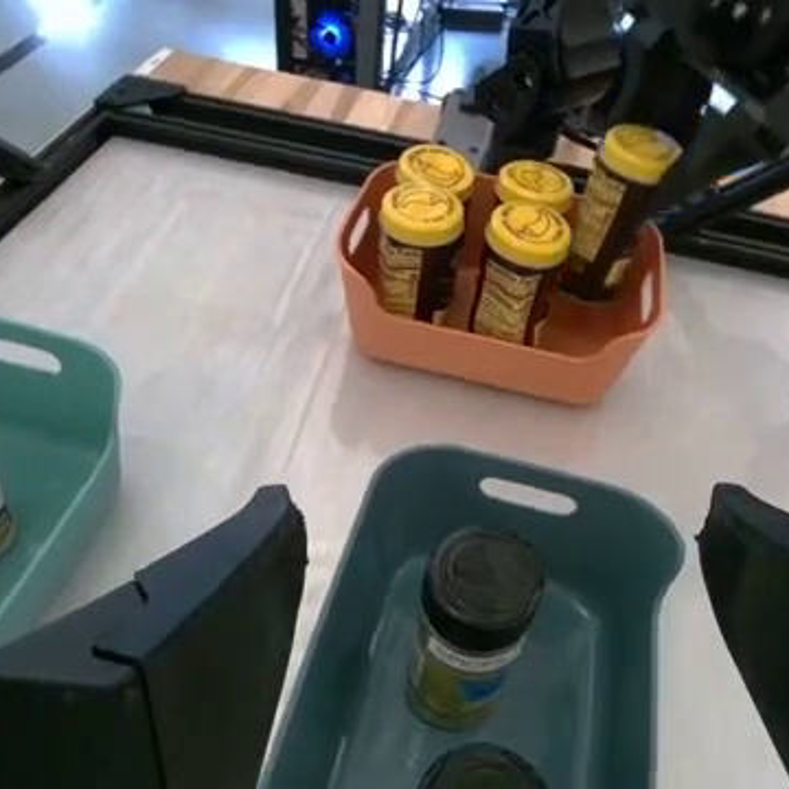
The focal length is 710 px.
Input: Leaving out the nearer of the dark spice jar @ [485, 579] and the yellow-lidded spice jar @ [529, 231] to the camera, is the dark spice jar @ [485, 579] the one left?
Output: No.
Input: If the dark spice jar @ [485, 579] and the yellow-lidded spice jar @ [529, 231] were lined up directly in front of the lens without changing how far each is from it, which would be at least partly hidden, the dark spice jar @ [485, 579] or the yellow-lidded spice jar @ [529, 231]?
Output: The yellow-lidded spice jar.
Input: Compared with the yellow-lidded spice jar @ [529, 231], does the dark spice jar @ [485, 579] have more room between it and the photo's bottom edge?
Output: No.
